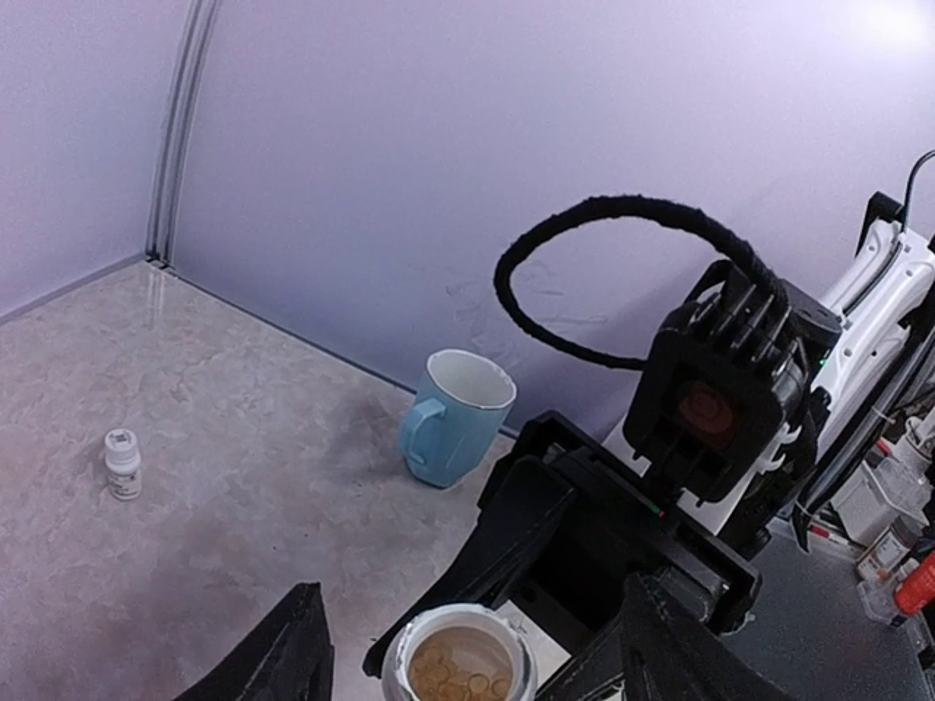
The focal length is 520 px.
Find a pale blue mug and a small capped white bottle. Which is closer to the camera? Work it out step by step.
Pale blue mug: pixel (458, 416), depth ≈ 41.8 cm
Small capped white bottle: pixel (121, 463), depth ≈ 31.4 cm
Comparison: 31.4 < 41.8
Answer: small capped white bottle
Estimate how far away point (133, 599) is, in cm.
26.8
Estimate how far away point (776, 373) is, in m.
0.092
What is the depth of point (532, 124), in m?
0.519
